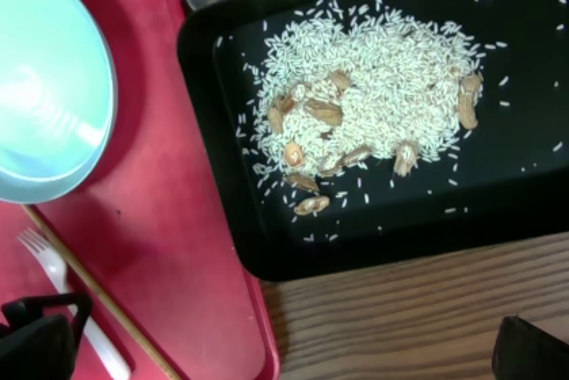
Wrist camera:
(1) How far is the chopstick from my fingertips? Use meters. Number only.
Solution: 0.349
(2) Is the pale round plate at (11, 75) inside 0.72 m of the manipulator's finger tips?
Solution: Yes.
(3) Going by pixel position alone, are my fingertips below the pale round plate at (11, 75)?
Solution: Yes.
